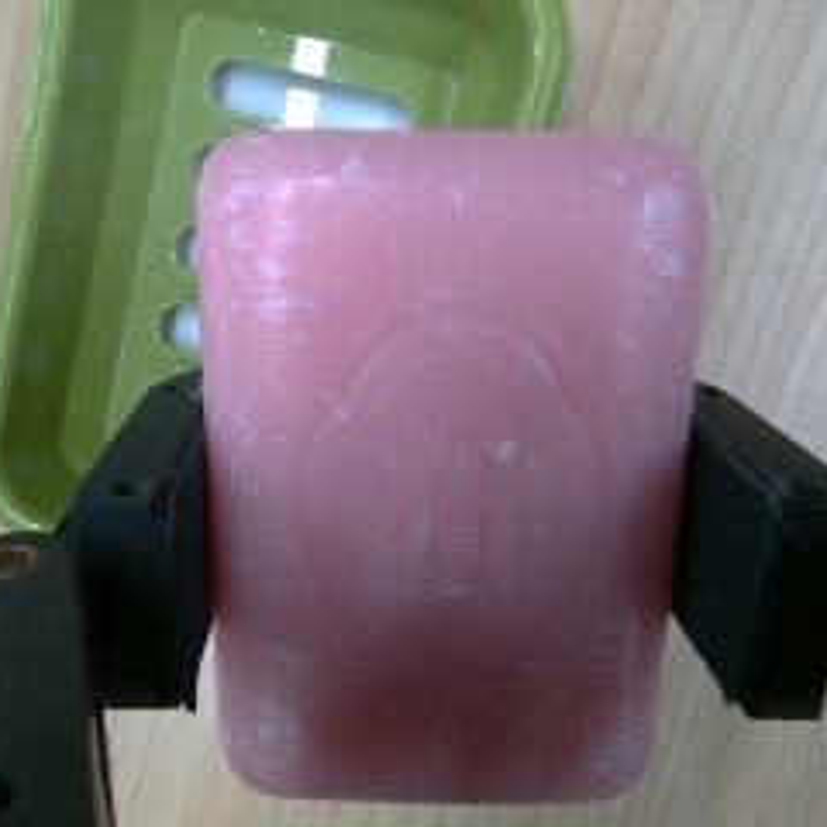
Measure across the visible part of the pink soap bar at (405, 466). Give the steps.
Real size ≈ 4.3 cm
Opposite edges: (212, 464), (680, 470)
Apparent size = √((680 - 212)² + (470 - 464)²) = 468 px
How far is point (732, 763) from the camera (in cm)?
17.9
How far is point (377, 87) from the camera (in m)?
0.15
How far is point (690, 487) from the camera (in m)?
0.07
